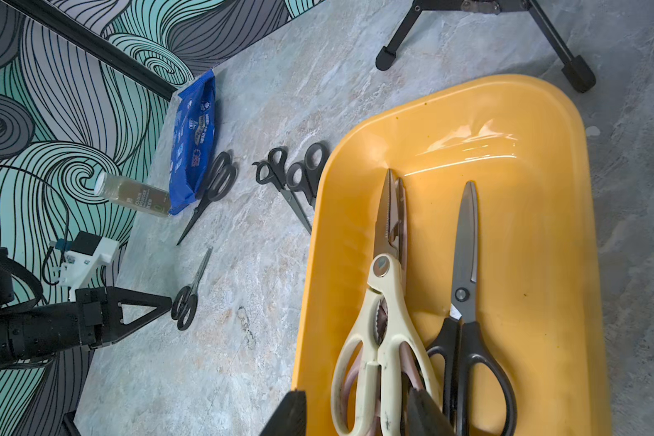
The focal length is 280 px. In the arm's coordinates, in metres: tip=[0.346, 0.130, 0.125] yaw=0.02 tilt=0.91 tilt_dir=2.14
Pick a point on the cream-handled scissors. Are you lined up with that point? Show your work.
Cream-handled scissors: pixel (385, 327)
Spot straight below the gripper: (437, 373)
Offset right in the picture ≈ -0.037 m
Offset up in the picture ≈ 0.025 m
Picture right, in the arm's axes = (cos(yaw), sin(yaw)) = (cos(0.02), sin(0.02)) = (1.000, 0.020)
Picture up, in the arm's axes = (-sin(yaw), cos(yaw)) = (-0.020, 1.000)
Move = offset right × picture right + offset up × picture up = -0.037 × (1.000, 0.020) + 0.025 × (-0.020, 1.000) = (-0.037, 0.024) m
Target = tip + move = (0.346, 0.130) + (-0.037, 0.024) = (0.309, 0.154) m
Length of the move = √((-0.037)² + 0.024²) = 0.044 m
Lined up (within 0.02 m)? 0.044 ≥ 0.02, so no
